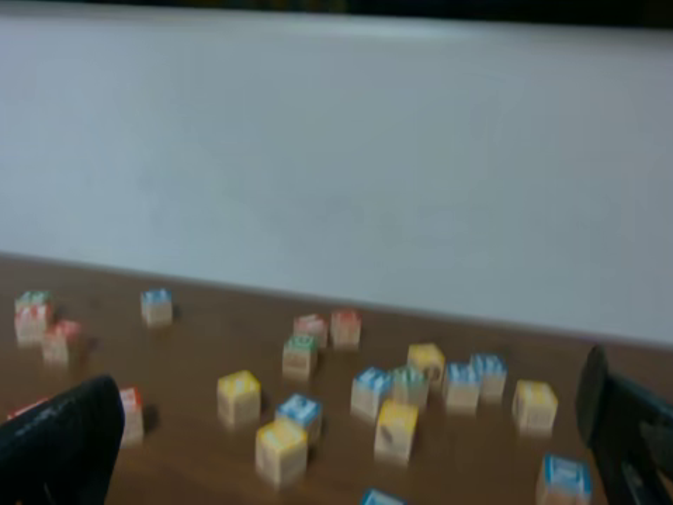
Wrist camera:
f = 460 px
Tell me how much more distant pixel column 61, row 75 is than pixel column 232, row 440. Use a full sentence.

The difference in camera distance, pixel column 61, row 75 minus pixel column 232, row 440, is 25.1 cm.

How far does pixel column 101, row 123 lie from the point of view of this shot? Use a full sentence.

Pixel column 101, row 123 sits 64.8 cm from the camera.

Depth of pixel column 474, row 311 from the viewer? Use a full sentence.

Pixel column 474, row 311 lies at roughly 63.0 cm from the camera.

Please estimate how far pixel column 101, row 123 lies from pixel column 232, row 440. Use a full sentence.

The distance from pixel column 101, row 123 to pixel column 232, row 440 is 49.5 cm.

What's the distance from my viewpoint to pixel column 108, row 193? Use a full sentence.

The scene depth at pixel column 108, row 193 is 67.9 cm.

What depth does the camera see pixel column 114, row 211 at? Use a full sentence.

Pixel column 114, row 211 has a depth from the camera of 68.6 cm.

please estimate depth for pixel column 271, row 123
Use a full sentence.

Pixel column 271, row 123 lies at roughly 60.4 cm from the camera.

